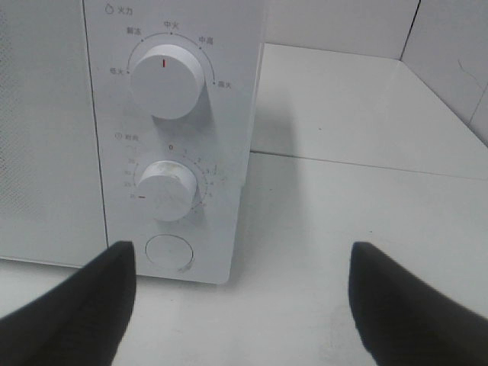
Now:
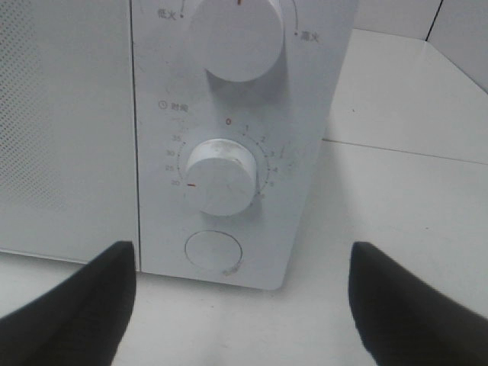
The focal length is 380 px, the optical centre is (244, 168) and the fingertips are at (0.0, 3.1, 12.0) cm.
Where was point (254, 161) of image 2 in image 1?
[193, 177]
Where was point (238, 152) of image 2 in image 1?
[178, 171]
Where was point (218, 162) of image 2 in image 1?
[161, 179]
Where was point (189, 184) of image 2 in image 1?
[140, 196]
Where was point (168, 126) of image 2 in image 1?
[124, 152]
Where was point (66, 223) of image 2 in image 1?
[46, 232]
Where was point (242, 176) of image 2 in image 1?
[181, 189]
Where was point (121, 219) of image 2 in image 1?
[91, 227]
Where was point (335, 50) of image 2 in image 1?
[245, 94]
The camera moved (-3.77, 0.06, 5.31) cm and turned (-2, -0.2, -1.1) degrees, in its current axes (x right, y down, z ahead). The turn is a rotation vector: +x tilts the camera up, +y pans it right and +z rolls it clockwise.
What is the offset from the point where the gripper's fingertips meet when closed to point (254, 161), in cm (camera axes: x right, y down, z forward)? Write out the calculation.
Match in image 1: (193, 177)
Lens distortion: small
Without the rotation = (193, 177) rotated by (2, 0.2, 1.1) degrees = (194, 163)
Parallax in x = 194 - 254 = -60 px
Pixels from centre = 194 - 244 = -50 px
Depth = (focal length * move right - pixels from centre * move ahead) / parallax = (380 * (-3.77) - (-50) * 5.31) / (-60) = (-1432.6 - (-265.5)) / (-60) = -1167.1 / (-60) = 19.5 cm
Right of the camera = (x - centre x) * depth / focal length = (254 - 244) * 19.5 / 380 = 0.5 cm
Down from the camera = (y - centre y) * depth / focal length = (161 - 168) * 19.5 / 380 = -0.4 cm
From the fingertips = (right, down, depth) - fingertips = (0.5, -0.4, 19.5) - (0.0, 3.1, 12.0) = (0.5, -3.5, 7.5) cm
Would the fingertips close on that exact spot? no
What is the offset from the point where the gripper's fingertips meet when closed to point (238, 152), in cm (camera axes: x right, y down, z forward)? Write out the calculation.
Match in image 1: (178, 171)
Lens distortion: small
Without the rotation = (178, 171) rotated by (2, 0.2, 1.1) degrees = (179, 156)
Parallax in x = 179 - 238 = -59 px
Pixels from centre = 179 - 244 = -65 px
Depth = (focal length * move right - pixels from centre * move ahead) / parallax = (380 * (-3.77) - (-65) * 5.31) / (-59) = (-1432.6 - (-345.15)) / (-59) = -1087.45 / (-59) = 18.4 cm
Right of the camera = (x - centre x) * depth / focal length = (238 - 244) * 18.4 / 380 = -0.3 cm
Down from the camera = (y - centre y) * depth / focal length = (152 - 168) * 18.4 / 380 = -0.8 cm
From the fingertips = (right, down, depth) - fingertips = (-0.3, -0.8, 18.4) - (0.0, 3.1, 12.0) = (-0.3, -3.9, 6.4) cm
Would the fingertips close on that exact spot? no
